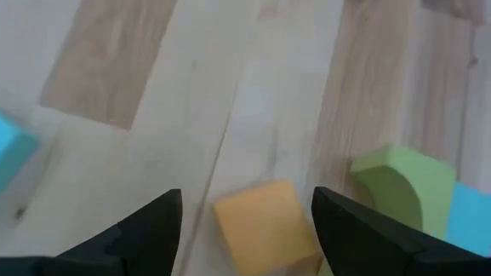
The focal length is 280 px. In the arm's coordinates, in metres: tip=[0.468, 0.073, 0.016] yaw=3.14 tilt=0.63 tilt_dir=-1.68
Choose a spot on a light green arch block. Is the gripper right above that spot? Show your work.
Light green arch block: pixel (402, 190)
Where the gripper would land: (243, 203)
Offset right in the picture ~ 0.063 m
Offset up in the picture ~ 0.004 m
Picture right, in the arm's axes = (cos(yaw), sin(yaw)) = (cos(3.14), sin(3.14)) = (-1.000, 0.002)
Picture up, in the arm's axes = (-sin(yaw), cos(yaw)) = (-0.002, -1.000)
Move = offset right * picture right + offset up * picture up = 0.063 * (-1.000, 0.002) + 0.004 * (-0.002, -1.000) = (-0.063, -0.004) m
Goal = tip + move = (0.468, 0.073) + (-0.063, -0.004) = (0.405, 0.069) m
Length of the move = sqrt((-0.063)**2 + (-0.004)**2) = 0.063 m
Lined up (within 0.02 m)? 0.063 >= 0.02, so no
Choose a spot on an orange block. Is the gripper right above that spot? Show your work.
Orange block: pixel (265, 228)
Where the gripper would land: (243, 203)
Offset right in the picture ~ 0.010 m
Offset up in the picture ~ -0.010 m
Picture right, in the arm's axes = (cos(yaw), sin(yaw)) = (cos(3.14), sin(3.14)) = (-1.000, 0.002)
Picture up, in the arm's axes = (-sin(yaw), cos(yaw)) = (-0.002, -1.000)
Move = offset right * picture right + offset up * picture up = 0.010 * (-1.000, 0.002) + (-0.010) * (-0.002, -1.000) = (-0.010, 0.010) m
Goal = tip + move = (0.468, 0.073) + (-0.010, 0.010) = (0.458, 0.083) m
Length of the move = sqrt((-0.010)**2 + 0.010**2) = 0.014 m
Lined up (within 0.02 m)? 0.014 < 0.02, so yes
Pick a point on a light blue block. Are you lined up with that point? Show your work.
Light blue block: pixel (470, 215)
Where the gripper would land: (243, 203)
Offset right in the picture ~ 0.099 m
Offset up in the picture ~ -0.005 m
Picture right, in the arm's axes = (cos(yaw), sin(yaw)) = (cos(3.14), sin(3.14)) = (-1.000, 0.002)
Picture up, in the arm's axes = (-sin(yaw), cos(yaw)) = (-0.002, -1.000)
Move = offset right * picture right + offset up * picture up = 0.099 * (-1.000, 0.002) + (-0.005) * (-0.002, -1.000) = (-0.099, 0.005) m
Goal = tip + move = (0.468, 0.073) + (-0.099, 0.005) = (0.369, 0.078) m
Length of the move = sqrt((-0.099)**2 + 0.005**2) = 0.099 m
Lined up (within 0.02 m)? 0.099 >= 0.02, so no
